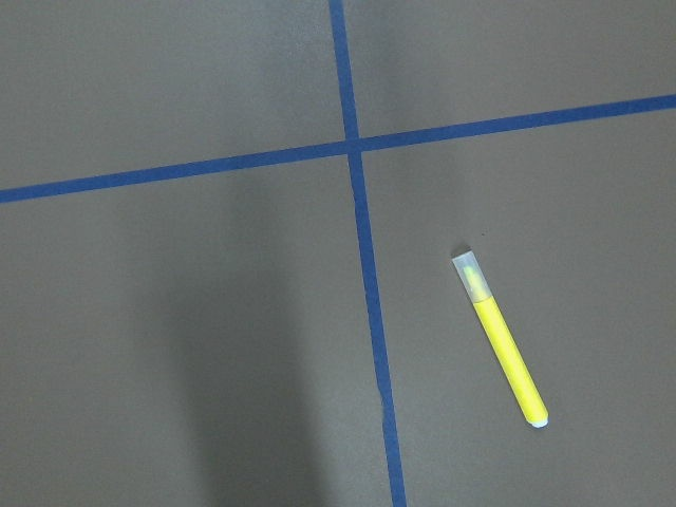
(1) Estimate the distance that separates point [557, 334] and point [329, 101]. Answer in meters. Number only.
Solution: 0.237
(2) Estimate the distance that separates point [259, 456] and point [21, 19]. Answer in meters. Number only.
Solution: 0.368
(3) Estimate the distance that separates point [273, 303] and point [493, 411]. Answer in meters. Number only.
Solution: 0.180
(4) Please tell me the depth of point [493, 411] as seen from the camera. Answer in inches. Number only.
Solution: 14.0
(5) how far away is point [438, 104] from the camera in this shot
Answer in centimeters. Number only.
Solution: 35.4
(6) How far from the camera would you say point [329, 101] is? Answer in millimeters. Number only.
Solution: 355
